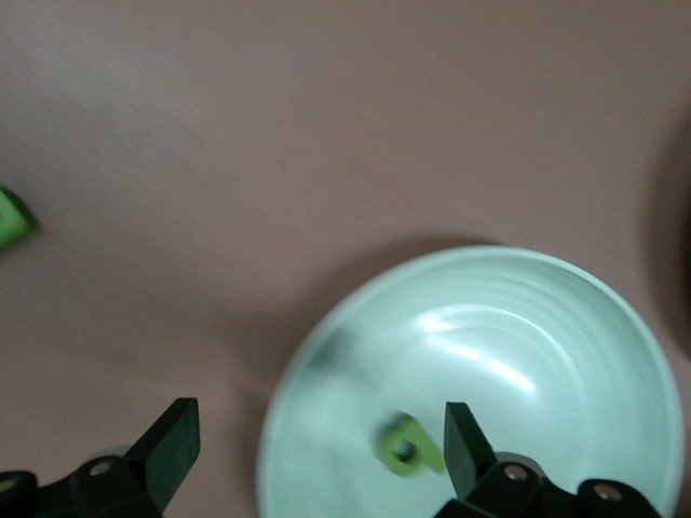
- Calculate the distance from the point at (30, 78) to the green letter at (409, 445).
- 23 centimetres.
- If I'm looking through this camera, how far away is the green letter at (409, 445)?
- 20 centimetres.
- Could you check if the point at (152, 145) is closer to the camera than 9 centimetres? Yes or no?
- No.
